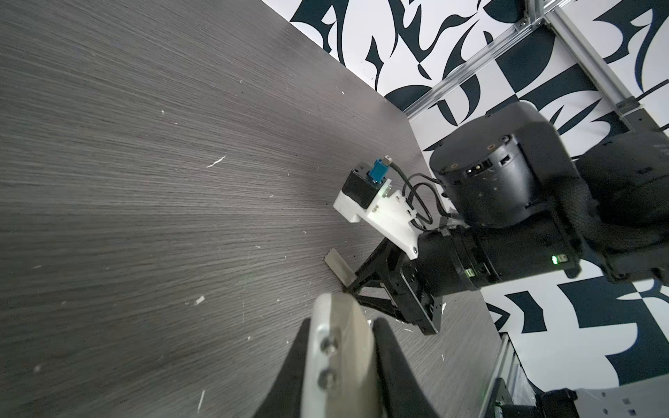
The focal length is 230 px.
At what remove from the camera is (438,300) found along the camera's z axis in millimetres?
223

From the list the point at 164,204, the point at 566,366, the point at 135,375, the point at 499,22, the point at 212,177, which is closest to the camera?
the point at 135,375

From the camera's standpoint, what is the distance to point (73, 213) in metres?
0.142

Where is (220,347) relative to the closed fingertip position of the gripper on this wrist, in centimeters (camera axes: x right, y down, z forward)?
(-8.8, 4.9, 7.5)

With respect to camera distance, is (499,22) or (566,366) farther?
(499,22)

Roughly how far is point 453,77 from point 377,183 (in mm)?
751

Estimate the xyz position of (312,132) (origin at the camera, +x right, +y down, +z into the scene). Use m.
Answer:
(-0.048, -0.098, 0.365)

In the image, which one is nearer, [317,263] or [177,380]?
[177,380]

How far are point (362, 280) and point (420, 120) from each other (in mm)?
757

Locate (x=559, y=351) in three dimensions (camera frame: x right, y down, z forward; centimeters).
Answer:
(55.0, 36.4, 59.5)

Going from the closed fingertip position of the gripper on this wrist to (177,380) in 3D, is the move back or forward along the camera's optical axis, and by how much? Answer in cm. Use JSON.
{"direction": "forward", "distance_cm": 5.3}

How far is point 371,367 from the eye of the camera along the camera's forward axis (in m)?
0.068

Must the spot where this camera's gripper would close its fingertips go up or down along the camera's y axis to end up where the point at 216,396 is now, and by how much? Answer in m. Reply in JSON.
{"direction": "down", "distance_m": 0.073}

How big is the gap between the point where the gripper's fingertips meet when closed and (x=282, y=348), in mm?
137

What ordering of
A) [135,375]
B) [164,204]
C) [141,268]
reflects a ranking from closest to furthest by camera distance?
[135,375] < [141,268] < [164,204]

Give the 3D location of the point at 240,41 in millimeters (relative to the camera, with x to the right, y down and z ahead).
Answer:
(-142, -205, 324)

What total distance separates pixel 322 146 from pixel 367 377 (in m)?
0.332

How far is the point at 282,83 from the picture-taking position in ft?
1.169

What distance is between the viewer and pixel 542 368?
61.5 cm

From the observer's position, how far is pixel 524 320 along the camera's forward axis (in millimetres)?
643

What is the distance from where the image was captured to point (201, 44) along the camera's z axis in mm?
269

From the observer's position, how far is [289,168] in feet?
0.967

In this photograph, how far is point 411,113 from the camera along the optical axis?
86.6cm

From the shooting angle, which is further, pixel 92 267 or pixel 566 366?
pixel 566 366

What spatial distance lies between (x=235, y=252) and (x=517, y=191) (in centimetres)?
21.5

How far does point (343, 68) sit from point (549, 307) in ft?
2.565

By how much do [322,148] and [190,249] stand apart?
0.234 m
